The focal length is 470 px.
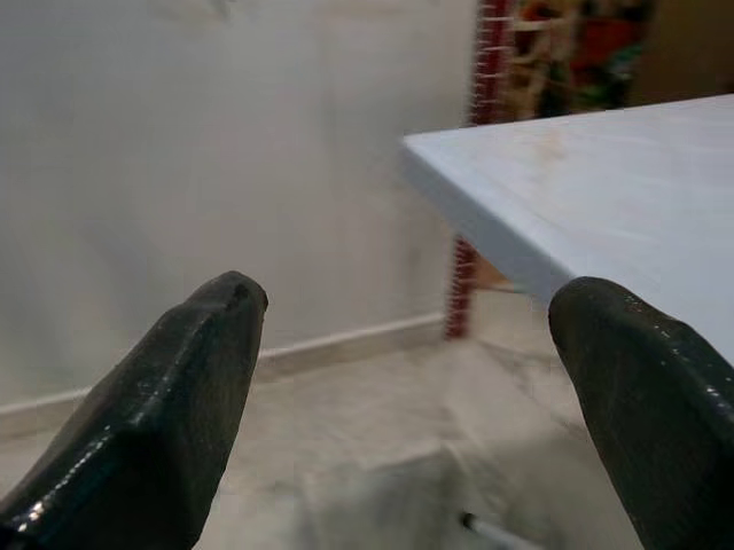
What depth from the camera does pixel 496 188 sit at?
0.382 meters

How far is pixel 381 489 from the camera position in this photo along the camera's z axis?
2.933ft

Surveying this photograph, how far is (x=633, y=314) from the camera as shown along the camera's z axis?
0.078 meters

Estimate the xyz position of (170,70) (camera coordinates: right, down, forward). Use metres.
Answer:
(-0.344, -0.348, 0.800)

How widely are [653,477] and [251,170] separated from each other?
89.5 centimetres

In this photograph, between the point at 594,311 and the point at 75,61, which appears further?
the point at 75,61

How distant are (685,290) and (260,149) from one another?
2.528 ft

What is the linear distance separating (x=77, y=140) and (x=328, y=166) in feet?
1.484

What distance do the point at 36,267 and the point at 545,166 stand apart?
2.959 ft

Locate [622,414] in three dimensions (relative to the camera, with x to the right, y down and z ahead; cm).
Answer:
(4.2, 2.4, 7.6)

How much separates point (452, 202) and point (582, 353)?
0.312m

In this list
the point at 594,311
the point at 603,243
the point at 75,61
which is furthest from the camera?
the point at 75,61

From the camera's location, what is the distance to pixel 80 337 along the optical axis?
94.0 centimetres

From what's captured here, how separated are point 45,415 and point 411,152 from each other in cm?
100.1

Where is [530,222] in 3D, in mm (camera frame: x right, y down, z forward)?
(116, -33, 329)

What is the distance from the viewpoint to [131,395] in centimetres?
5.9

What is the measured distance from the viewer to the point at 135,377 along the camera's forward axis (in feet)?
0.201

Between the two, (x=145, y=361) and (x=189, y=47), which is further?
(x=189, y=47)

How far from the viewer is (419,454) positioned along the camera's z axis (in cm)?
95.7

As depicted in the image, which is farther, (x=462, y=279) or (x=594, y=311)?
(x=462, y=279)

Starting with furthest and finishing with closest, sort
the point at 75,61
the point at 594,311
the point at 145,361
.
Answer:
the point at 75,61 → the point at 594,311 → the point at 145,361

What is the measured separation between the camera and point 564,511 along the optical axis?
2.791 feet

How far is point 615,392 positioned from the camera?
0.254 ft
